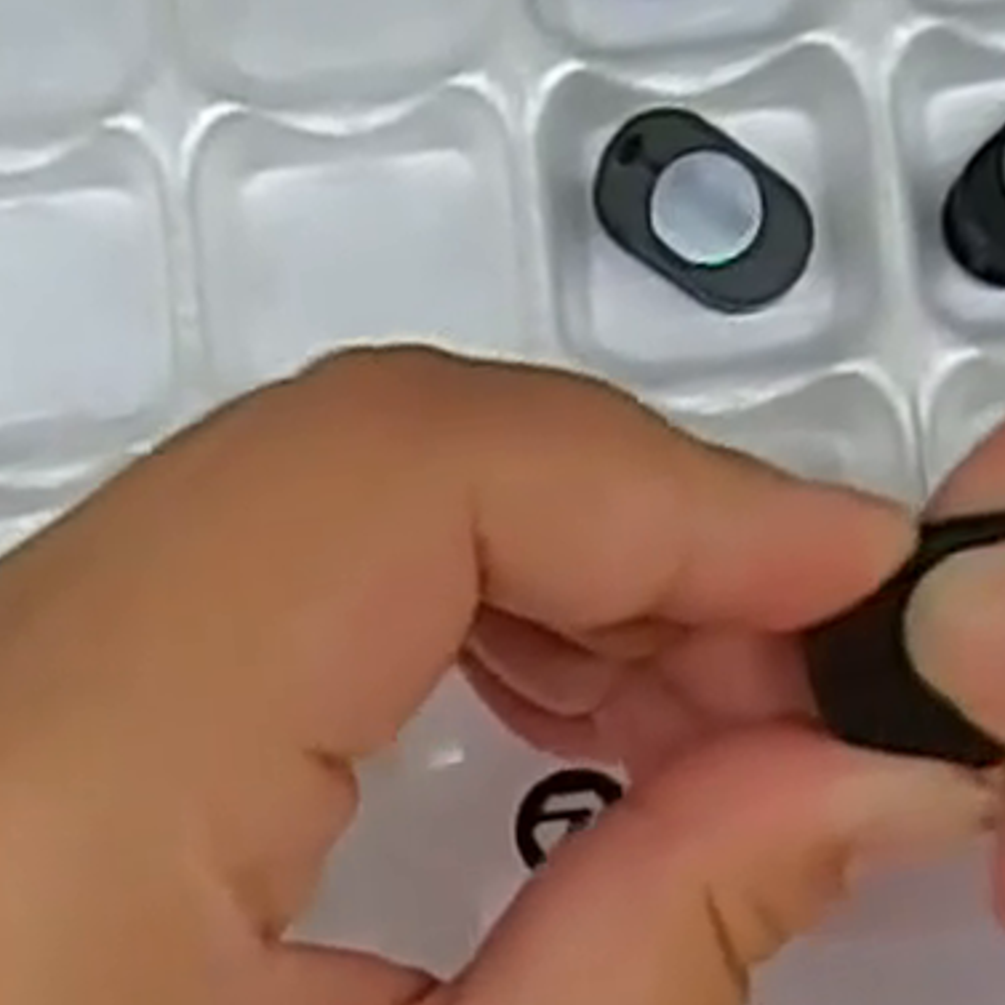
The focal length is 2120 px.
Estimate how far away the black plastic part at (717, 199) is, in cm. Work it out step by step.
Edges: (604, 146), (800, 280)
Real size ~ 3.0 cm
Apparent size = sqrt((800 - 604)**2 + (280 - 146)**2) = 237 px
Distance from the camera = focal length * real size / apparent size = 2120 * 3.0 / 237 = 26.8 cm
